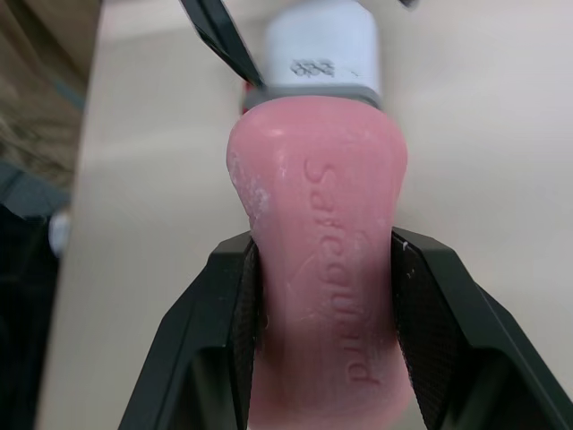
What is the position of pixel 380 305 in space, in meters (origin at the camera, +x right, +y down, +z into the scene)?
(0.021, 0.021, 0.082)

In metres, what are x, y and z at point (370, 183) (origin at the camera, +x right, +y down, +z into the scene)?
(0.019, -0.008, 0.083)

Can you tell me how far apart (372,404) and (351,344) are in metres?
0.016

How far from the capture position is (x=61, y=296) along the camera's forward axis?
15.9 cm

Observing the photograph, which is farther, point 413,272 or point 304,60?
point 304,60

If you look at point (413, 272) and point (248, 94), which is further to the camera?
point (248, 94)

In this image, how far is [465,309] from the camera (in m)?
0.061

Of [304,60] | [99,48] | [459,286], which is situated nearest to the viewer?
[459,286]

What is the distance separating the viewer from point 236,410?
6.6cm

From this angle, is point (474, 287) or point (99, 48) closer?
point (474, 287)

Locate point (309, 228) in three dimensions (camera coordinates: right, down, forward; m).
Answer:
(0.005, 0.003, 0.079)

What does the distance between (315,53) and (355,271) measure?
0.116 meters

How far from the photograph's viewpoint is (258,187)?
83 millimetres

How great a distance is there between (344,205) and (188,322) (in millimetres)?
42

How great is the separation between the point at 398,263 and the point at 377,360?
2.3 centimetres

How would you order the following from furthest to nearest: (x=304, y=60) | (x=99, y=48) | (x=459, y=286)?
(x=99, y=48)
(x=304, y=60)
(x=459, y=286)

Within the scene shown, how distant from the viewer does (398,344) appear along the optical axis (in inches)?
3.30

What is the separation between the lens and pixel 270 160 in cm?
8.2

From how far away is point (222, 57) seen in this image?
0.534 feet

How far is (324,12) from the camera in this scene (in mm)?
163

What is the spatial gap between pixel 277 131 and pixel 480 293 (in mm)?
55

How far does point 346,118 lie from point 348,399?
0.067 meters

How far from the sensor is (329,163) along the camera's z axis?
81 millimetres
